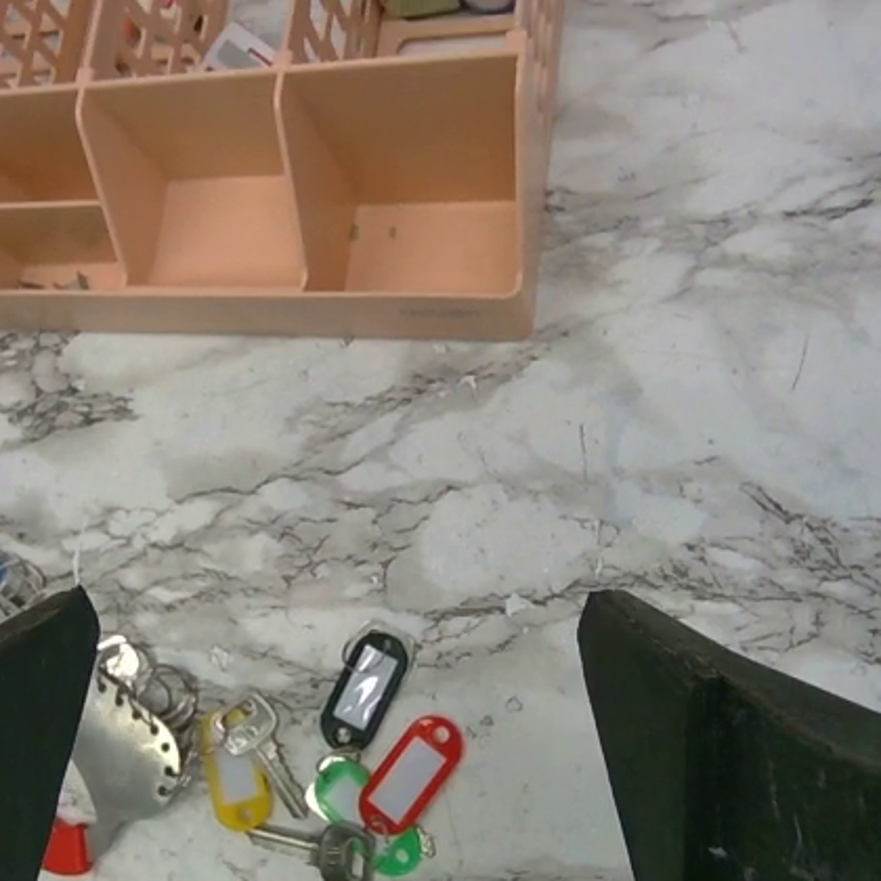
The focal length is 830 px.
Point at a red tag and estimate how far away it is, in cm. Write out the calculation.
Location: (407, 779)
Edge pixels: (372, 829), (450, 722)
Apparent span = sqrt((450 - 372)^2 + (829 - 722)^2) = 132 px
Actual span ≈ 4.9 cm
Depth = focal length * actual span / apparent span = 830 * 4.9 / 132 = 30.8 cm
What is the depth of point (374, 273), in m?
0.352
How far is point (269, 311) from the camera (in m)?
0.334
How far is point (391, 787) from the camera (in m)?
0.307
